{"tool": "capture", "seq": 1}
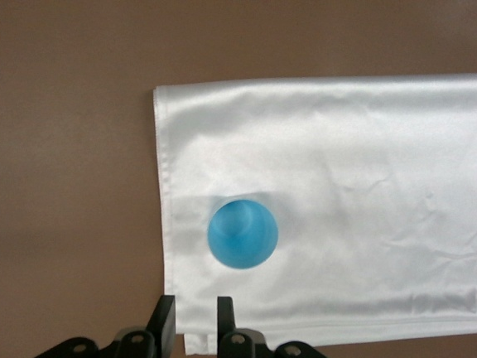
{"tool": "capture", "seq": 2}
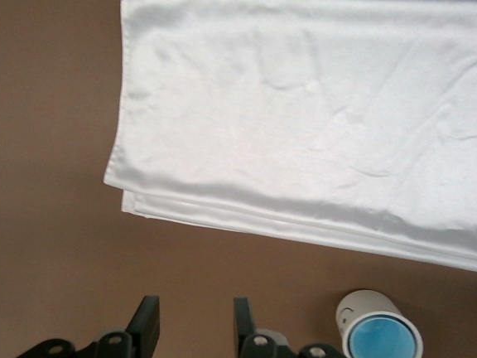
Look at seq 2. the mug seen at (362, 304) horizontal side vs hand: right
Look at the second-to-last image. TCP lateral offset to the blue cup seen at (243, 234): right 4.6 centimeters
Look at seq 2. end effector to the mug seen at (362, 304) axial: 27.0 centimeters
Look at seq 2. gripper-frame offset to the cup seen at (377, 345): right 22.6 centimeters, down 15.0 centimeters and forward 24.7 centimeters
